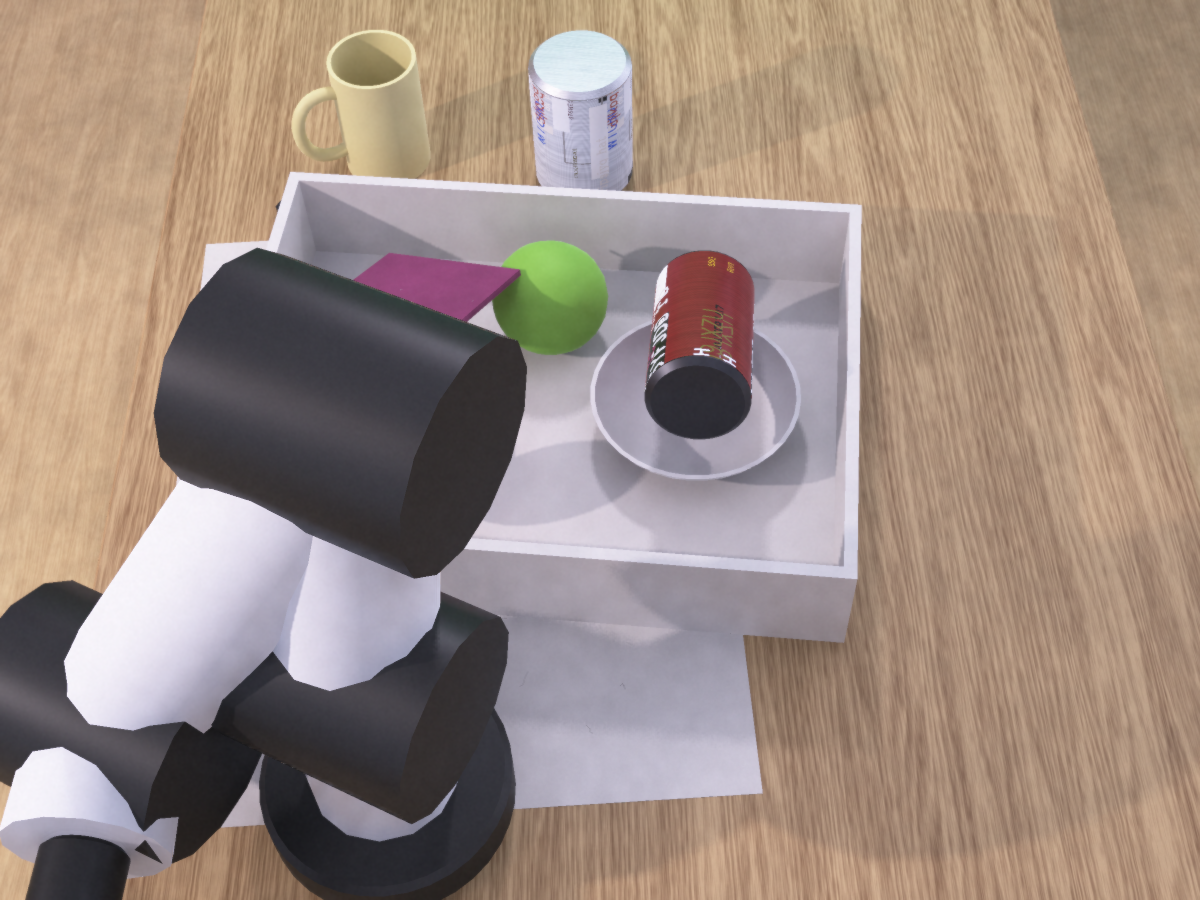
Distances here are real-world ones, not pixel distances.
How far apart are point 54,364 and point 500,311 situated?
1.171 metres

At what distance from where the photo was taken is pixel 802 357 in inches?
42.86

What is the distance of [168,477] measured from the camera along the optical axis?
1.046 metres

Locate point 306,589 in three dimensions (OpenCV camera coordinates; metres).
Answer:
(-0.130, 0.062, 0.692)

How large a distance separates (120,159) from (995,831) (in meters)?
1.765

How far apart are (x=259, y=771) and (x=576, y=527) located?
0.814ft

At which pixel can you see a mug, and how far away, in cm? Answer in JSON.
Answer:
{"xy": [372, 112], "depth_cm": 114.1}

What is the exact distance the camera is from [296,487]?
0.632 metres

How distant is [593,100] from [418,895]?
1.820 ft

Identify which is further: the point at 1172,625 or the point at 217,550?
the point at 1172,625

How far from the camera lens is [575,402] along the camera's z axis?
3.512 ft

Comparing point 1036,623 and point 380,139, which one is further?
point 380,139

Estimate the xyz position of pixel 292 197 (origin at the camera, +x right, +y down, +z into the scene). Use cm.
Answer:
(-21.4, -17.6, 109.1)

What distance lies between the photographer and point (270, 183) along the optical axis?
47.51 inches

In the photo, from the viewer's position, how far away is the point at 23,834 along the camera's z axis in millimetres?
761

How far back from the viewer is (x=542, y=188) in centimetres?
109.0

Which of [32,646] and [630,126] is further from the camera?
[630,126]

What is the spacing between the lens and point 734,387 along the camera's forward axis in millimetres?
950
